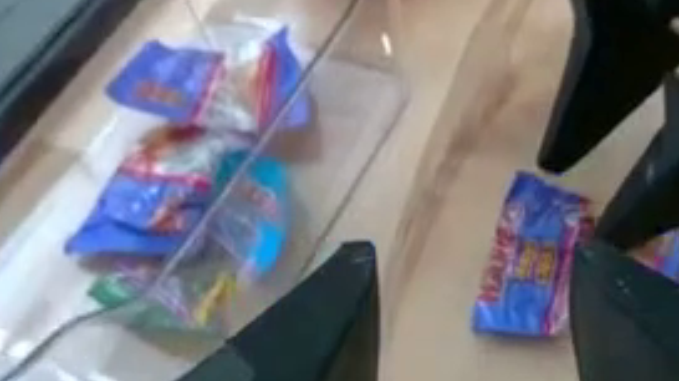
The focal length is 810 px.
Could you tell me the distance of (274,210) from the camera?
0.345m

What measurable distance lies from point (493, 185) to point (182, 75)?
6.65 inches

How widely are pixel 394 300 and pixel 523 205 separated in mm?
64

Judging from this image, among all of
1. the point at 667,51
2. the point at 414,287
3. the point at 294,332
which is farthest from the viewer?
the point at 414,287

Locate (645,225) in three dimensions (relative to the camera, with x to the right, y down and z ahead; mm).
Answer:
(103, 12, 264)

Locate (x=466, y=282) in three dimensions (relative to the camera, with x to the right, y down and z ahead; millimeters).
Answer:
(51, 36, 321)

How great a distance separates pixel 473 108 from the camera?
37.5 cm

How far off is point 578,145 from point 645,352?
240mm

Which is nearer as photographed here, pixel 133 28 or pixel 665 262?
pixel 665 262

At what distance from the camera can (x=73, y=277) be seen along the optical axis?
37.5 centimetres

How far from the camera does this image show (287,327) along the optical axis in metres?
0.080

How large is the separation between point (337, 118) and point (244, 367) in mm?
323

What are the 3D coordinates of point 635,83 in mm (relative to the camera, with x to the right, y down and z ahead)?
(113, -41, 297)

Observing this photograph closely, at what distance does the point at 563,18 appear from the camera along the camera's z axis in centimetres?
39.5

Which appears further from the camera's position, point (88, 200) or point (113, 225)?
point (88, 200)

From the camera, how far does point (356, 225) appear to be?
0.352m

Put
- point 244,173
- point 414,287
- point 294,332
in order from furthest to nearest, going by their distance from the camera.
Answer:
point 244,173 → point 414,287 → point 294,332

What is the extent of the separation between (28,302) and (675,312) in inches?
13.44

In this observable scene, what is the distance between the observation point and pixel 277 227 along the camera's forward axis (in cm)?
34.0

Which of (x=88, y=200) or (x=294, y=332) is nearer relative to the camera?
(x=294, y=332)

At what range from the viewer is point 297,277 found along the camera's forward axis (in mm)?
340

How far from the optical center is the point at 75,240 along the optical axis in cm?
37.2

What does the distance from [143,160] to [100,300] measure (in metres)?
0.068
